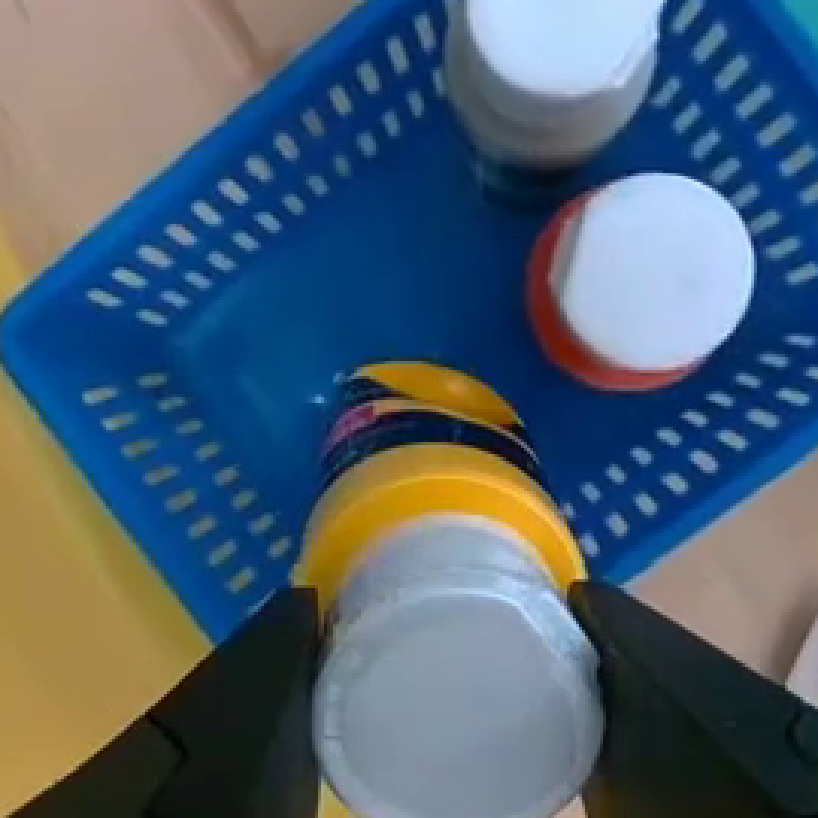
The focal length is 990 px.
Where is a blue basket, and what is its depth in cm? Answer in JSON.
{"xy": [316, 252], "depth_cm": 23.7}
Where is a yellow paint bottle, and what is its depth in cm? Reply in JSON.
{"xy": [455, 704], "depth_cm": 8.9}
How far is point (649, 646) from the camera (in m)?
0.090
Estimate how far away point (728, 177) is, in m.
0.211
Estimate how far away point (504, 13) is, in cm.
13.3
